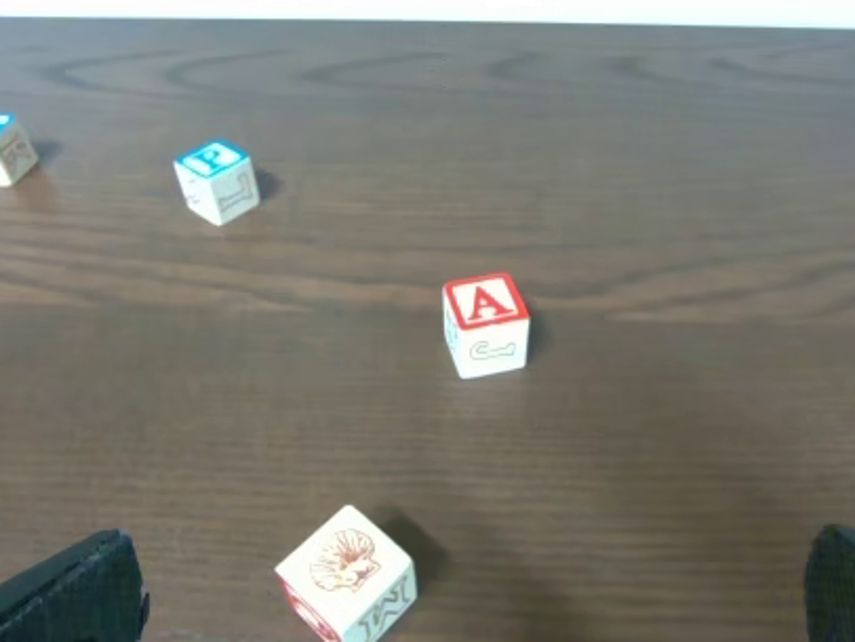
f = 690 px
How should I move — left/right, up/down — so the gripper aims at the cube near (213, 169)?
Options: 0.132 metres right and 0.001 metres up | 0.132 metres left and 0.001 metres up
0.132 metres left and 0.001 metres up
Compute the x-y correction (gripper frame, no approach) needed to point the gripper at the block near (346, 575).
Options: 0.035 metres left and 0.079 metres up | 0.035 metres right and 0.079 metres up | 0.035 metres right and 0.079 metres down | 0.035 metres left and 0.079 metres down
0.035 metres left and 0.079 metres down
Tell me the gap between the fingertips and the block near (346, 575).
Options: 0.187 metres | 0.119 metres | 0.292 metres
0.119 metres
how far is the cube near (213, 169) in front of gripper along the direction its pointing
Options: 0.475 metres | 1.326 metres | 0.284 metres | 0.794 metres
0.284 metres
